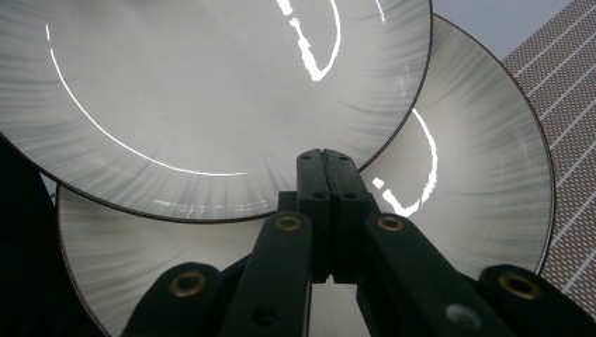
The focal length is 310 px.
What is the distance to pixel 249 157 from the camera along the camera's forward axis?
14.4 cm

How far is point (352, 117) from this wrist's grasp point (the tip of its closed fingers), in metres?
0.049

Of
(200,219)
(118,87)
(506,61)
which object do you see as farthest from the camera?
(506,61)

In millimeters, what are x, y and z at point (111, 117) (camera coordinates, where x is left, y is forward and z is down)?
(83, 136, -23)

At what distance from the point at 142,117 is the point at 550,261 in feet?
0.621

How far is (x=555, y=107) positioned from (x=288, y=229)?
6.99 inches

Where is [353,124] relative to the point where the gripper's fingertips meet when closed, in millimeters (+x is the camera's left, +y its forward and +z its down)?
(-17, 31, -27)

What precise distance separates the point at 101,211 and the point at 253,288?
0.308ft

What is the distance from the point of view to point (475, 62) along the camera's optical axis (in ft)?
0.424

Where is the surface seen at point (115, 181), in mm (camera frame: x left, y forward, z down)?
(69, 115, 5)

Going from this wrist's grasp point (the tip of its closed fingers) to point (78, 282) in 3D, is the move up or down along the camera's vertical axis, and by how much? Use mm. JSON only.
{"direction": "down", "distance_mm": 30}

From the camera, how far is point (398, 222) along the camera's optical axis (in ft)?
0.227

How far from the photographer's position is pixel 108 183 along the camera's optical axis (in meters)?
0.112

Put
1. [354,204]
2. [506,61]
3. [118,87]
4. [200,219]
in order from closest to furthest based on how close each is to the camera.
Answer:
1. [354,204]
2. [200,219]
3. [118,87]
4. [506,61]

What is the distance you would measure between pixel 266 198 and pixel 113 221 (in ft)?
0.194

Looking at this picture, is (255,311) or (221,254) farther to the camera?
(221,254)

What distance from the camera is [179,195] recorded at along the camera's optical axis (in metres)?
0.123

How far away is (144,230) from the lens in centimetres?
11.9

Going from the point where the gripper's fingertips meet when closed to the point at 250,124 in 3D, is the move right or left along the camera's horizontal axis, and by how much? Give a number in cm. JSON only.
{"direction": "left", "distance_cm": 3.2}

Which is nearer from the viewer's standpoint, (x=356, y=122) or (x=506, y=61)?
(x=356, y=122)

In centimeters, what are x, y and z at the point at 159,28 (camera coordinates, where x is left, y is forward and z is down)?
(6.9, 15.3, -7.0)

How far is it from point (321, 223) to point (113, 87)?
12.1cm

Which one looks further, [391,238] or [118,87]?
[118,87]

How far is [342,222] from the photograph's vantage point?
0.241 ft

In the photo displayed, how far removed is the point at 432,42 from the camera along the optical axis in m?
0.129

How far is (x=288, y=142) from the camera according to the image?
5.84 inches

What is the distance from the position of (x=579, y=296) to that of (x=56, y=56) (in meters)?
0.233
